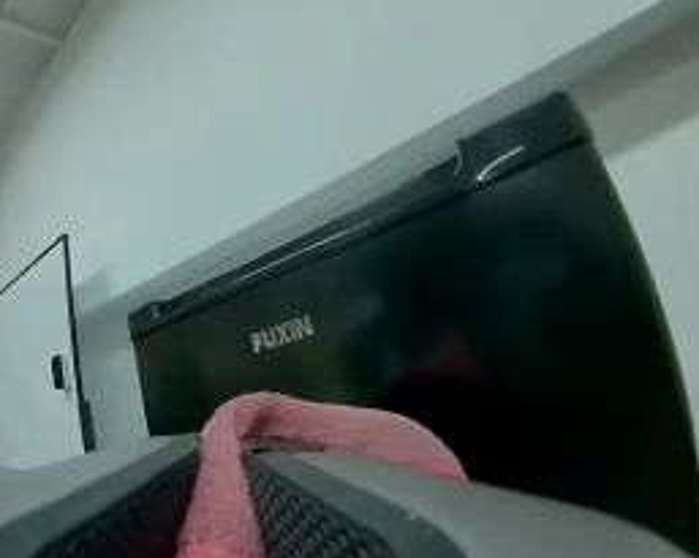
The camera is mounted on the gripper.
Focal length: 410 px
The range from the camera to the spot at (x=428, y=140) is 753 mm.
The offset in depth of the spot at (x=243, y=80) relative to the spot at (x=322, y=279) is 694 mm.
Between the spot at (x=469, y=360) and the spot at (x=36, y=319), the one lying at greater depth is the spot at (x=36, y=319).
